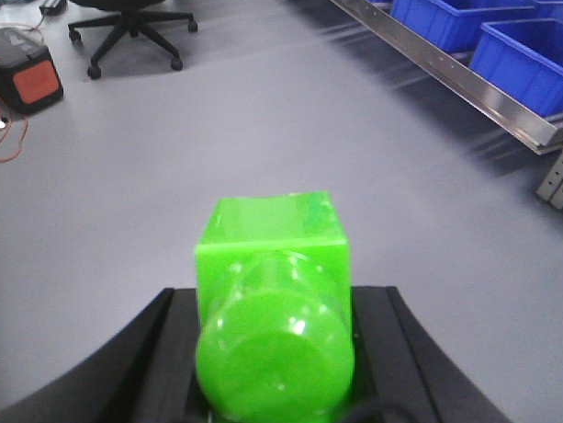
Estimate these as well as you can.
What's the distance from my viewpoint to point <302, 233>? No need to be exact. 0.1 meters
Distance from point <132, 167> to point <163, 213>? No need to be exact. 0.3 meters
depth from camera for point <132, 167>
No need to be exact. 1.7 meters
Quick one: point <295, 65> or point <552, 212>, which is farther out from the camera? Point <295, 65>
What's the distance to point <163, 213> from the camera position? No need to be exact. 1.5 meters
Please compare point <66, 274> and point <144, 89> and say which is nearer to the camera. Point <66, 274>
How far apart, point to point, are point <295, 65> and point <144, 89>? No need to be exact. 0.7 meters
